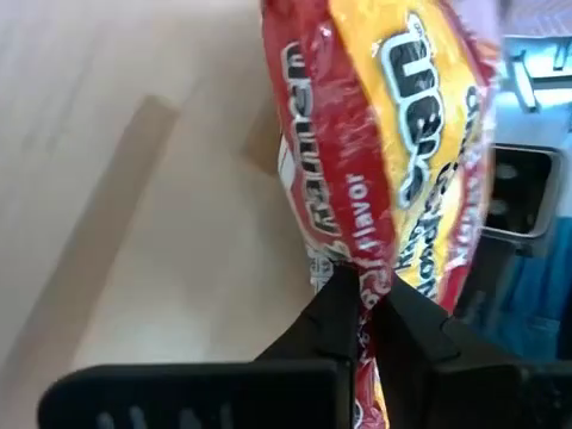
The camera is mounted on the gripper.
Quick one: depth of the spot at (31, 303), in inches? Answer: 3.0 inches from the camera.
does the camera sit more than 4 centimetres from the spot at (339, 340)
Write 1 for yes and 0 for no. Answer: 1
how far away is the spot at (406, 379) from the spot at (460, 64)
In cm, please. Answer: 6.9 centimetres or so.
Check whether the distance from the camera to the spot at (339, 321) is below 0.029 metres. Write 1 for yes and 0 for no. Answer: 0
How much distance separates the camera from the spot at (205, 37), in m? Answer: The camera is 0.091 metres from the spot at (205, 37).
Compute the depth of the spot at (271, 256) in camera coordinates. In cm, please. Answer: Estimated at 11.7 centimetres.
